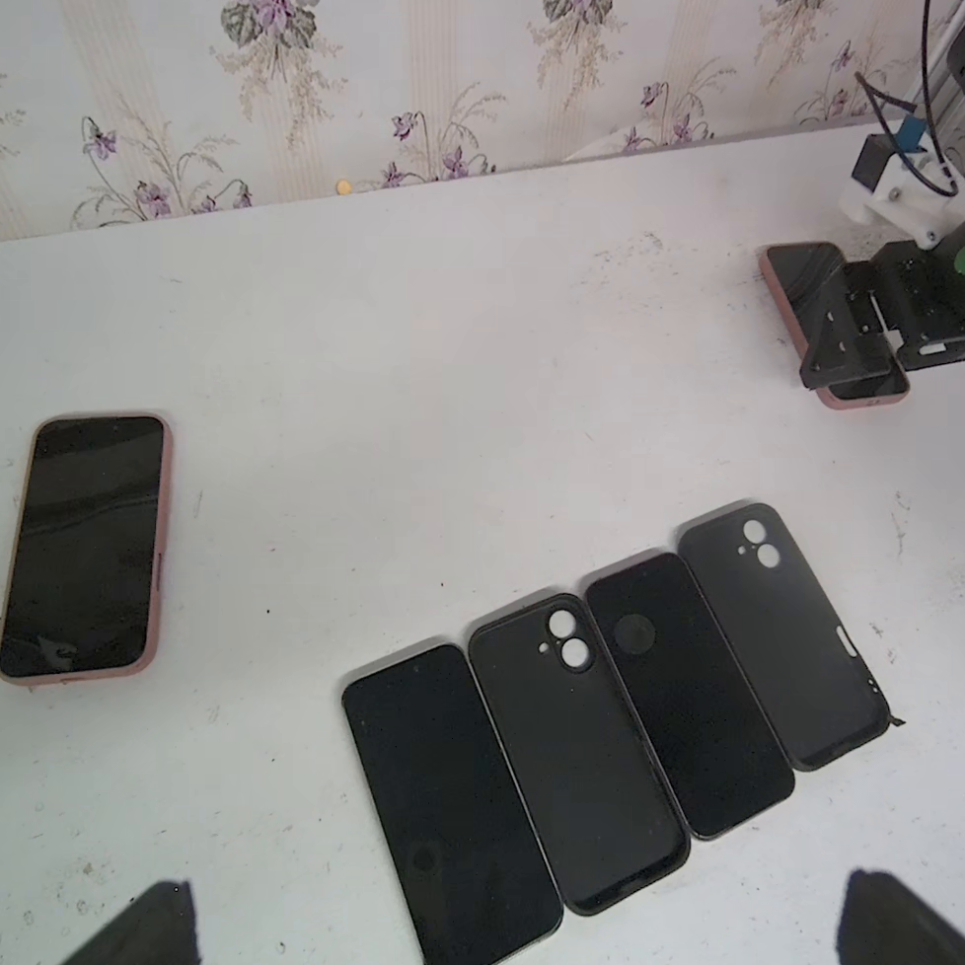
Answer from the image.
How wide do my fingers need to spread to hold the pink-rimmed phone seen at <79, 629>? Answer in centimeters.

Around 8 centimeters

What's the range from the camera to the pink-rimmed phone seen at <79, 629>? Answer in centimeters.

Around 35 centimeters

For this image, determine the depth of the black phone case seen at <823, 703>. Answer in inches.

Around 16 inches

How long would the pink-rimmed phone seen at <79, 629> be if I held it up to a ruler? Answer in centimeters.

Around 15 centimeters

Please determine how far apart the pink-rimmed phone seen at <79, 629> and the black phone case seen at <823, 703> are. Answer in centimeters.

Around 42 centimeters

